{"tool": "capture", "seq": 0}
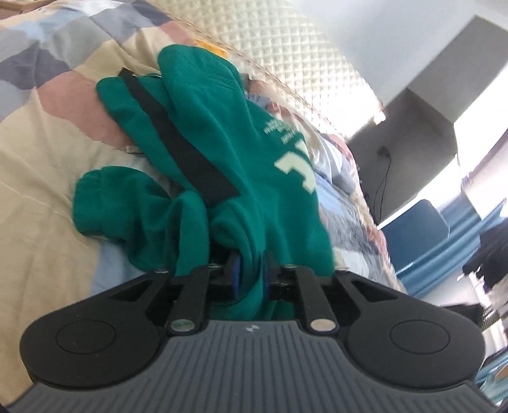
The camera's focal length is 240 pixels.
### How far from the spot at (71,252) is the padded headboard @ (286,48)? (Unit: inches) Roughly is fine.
about 47 inches

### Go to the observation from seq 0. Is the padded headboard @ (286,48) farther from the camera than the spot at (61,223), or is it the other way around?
the padded headboard @ (286,48)

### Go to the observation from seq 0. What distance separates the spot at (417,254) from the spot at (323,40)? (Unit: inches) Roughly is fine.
about 55 inches

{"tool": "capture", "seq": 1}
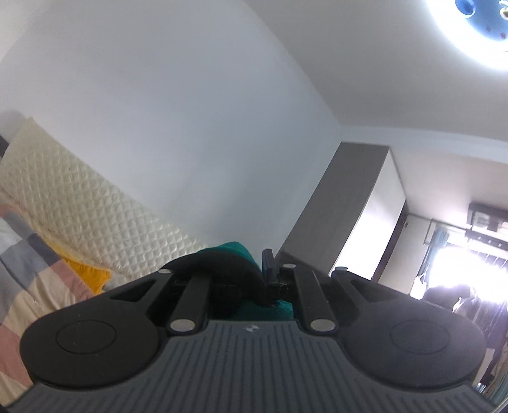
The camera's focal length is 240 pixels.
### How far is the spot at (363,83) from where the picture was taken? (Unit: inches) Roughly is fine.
about 52 inches

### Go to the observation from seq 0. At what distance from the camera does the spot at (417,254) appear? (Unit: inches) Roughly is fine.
about 50 inches

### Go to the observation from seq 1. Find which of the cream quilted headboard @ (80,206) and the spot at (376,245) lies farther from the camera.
the spot at (376,245)

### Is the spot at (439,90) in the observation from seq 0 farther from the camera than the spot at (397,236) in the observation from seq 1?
no

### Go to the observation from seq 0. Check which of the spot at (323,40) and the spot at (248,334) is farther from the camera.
the spot at (323,40)

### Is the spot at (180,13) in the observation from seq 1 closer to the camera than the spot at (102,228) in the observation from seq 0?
no

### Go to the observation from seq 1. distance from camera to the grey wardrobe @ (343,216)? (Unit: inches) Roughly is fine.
about 62 inches

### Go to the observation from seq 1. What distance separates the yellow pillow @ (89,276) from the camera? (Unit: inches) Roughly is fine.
about 35 inches

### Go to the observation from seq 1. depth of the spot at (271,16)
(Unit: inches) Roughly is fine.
about 48 inches

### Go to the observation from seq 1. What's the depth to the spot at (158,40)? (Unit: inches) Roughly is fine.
about 42 inches

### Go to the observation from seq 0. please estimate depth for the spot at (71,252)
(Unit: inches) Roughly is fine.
about 8 inches

